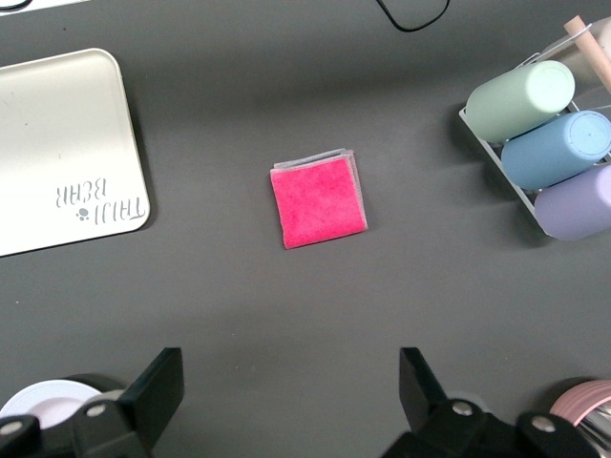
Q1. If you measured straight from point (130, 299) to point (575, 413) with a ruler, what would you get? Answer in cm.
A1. Around 63.8 cm, point to point.

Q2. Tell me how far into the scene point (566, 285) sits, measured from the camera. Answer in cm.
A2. Around 53.7 cm.

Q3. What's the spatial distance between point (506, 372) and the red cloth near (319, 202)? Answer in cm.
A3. About 37.7 cm apart.

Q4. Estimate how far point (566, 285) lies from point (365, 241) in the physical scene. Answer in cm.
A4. roughly 30.3 cm

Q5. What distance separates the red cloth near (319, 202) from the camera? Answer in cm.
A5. 52.2 cm.

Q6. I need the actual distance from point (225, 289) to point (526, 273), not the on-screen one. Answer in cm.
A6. Roughly 44.5 cm in a straight line.

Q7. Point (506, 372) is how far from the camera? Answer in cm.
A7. About 54.6 cm.

